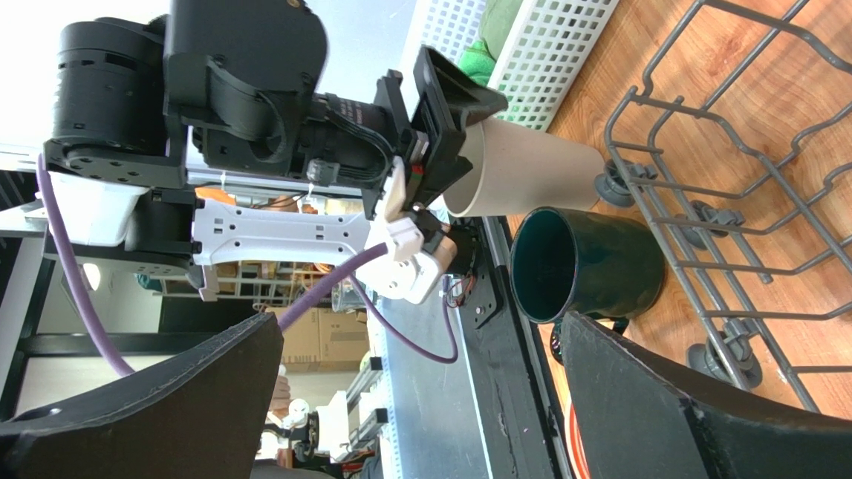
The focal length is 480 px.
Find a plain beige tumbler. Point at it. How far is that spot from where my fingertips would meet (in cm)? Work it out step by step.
Where the fingertips would meet: pixel (418, 320), depth ≈ 14.9 cm
Plain beige tumbler: pixel (534, 171), depth ≈ 38.7 cm
Ahead = object depth - fingertip depth = 38.7 - 14.9 = 23.8 cm
Right of the fingertips ≈ 9.2 cm
Down from the fingertips ≈ -9.3 cm
Straight-line distance = sqrt(ahead^2 + right^2 + down^2) = sqrt(23.8^2 + 9.2^2 + (-9.3)^2) = 27.2 cm
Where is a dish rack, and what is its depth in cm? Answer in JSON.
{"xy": [696, 221], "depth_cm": 26.4}
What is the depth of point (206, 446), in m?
0.098
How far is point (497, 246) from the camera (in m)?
0.606
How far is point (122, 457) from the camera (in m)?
0.072
